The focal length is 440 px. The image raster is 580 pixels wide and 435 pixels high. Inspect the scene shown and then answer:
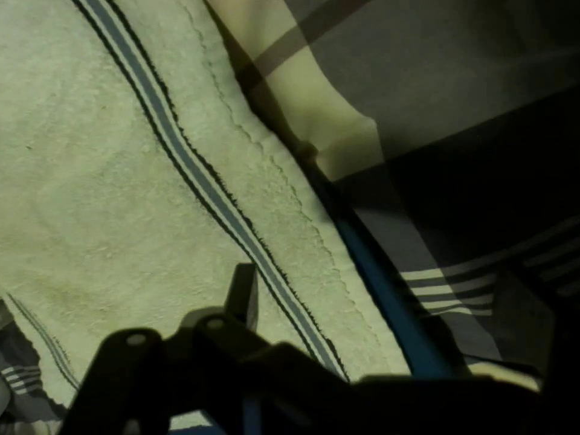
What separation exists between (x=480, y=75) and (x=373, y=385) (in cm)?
12.4

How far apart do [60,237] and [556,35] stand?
285 mm

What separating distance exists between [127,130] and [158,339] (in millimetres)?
148

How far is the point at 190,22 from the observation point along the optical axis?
192 millimetres

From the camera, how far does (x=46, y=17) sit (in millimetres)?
217

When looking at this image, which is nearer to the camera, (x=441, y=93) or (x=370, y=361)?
(x=441, y=93)

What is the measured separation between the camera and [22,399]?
59.9cm

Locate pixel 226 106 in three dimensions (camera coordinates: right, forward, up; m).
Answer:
(-0.029, 0.202, 0.051)

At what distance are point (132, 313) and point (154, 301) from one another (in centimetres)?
2.2

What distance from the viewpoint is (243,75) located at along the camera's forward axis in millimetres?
199

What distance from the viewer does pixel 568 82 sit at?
0.154m

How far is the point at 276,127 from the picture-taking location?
0.680 feet

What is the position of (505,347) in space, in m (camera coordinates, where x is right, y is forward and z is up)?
(0.108, 0.219, -0.065)

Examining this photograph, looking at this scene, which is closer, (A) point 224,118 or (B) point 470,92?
(B) point 470,92

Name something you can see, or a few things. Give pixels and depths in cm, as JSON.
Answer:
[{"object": "white cloth", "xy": [83, 180], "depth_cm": 25.4}]

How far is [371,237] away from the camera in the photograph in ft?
0.709

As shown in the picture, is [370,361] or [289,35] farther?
[370,361]

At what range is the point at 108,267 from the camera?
0.933 feet
